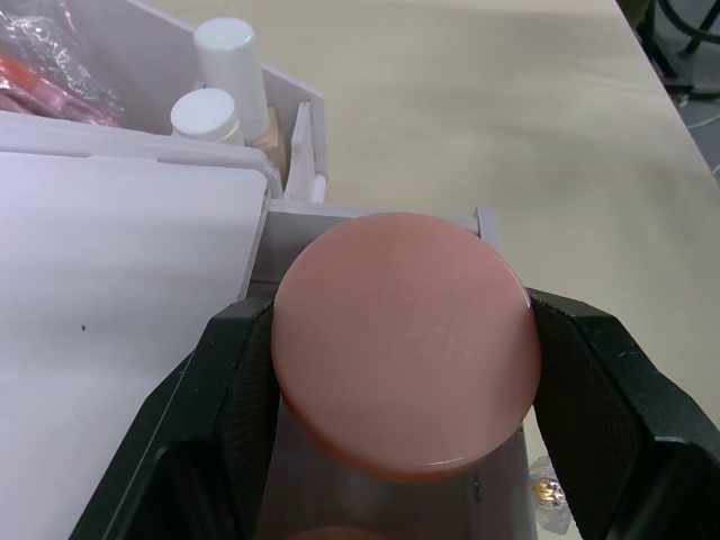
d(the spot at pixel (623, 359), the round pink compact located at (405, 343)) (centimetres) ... 4
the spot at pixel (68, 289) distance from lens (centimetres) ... 10
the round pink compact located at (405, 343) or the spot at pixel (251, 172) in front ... round pink compact located at (405, 343)
